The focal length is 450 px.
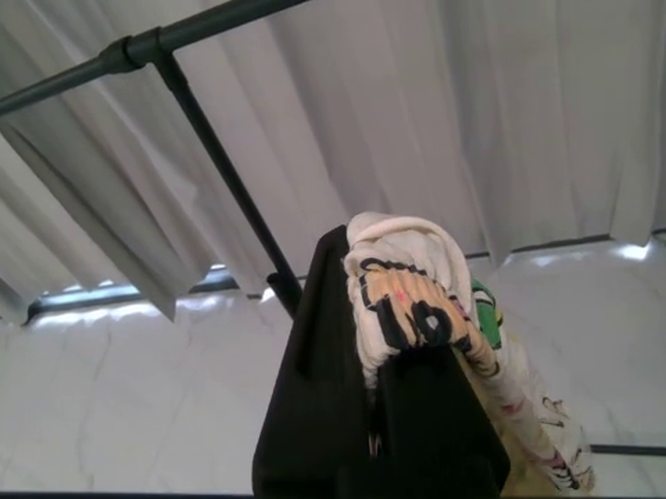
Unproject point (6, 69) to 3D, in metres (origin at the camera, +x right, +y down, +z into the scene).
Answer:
(-0.999, -0.551, 1.320)

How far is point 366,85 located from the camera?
1.266m

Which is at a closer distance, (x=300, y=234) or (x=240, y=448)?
(x=240, y=448)

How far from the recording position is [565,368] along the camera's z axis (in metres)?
1.227

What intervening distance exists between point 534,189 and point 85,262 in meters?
1.943

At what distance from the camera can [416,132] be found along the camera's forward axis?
1.349 meters

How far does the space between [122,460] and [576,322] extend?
59.47 inches

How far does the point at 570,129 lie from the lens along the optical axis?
4.193 feet

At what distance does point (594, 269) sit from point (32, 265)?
7.952ft

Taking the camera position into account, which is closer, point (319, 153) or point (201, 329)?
point (319, 153)

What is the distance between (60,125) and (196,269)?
0.725m

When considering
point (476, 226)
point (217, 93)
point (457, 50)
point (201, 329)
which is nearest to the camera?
point (457, 50)

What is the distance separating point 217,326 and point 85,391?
0.607m

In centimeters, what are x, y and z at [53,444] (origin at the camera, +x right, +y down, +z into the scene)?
(-105.5, 73.7, 163.2)

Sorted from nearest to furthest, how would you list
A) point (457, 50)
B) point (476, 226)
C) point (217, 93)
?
point (457, 50), point (217, 93), point (476, 226)

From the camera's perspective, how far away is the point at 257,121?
4.520 feet

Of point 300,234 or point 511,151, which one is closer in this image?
point 511,151

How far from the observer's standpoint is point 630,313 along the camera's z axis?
1275mm

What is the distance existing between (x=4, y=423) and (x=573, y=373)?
2.141 metres

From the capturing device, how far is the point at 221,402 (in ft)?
4.997

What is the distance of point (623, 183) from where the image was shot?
133.2 cm

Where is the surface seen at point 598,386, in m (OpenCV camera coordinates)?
(0.678, 0.350, 1.166)

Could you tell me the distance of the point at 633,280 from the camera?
4.412ft
